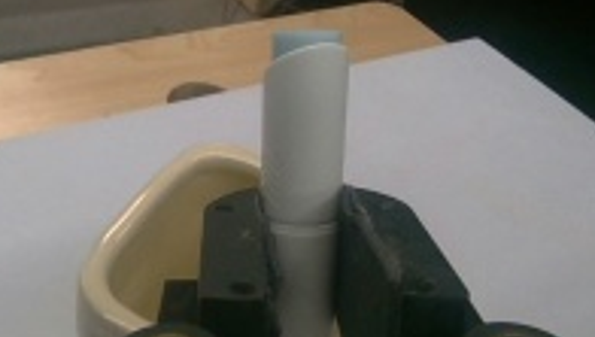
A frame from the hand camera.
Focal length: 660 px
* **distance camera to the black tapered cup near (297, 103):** not visible
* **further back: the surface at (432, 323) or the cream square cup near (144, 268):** the cream square cup near (144, 268)
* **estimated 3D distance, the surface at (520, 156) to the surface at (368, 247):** 15.3 in
